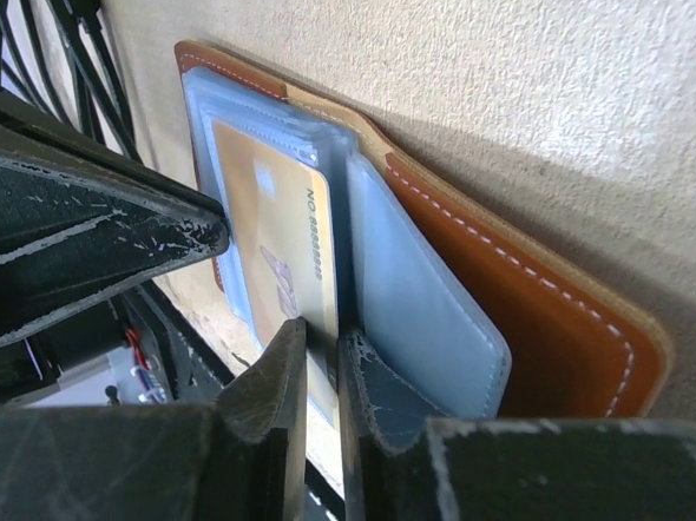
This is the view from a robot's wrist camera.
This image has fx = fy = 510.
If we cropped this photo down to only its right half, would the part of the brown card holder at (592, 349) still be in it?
Yes
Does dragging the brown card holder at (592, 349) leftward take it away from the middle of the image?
No
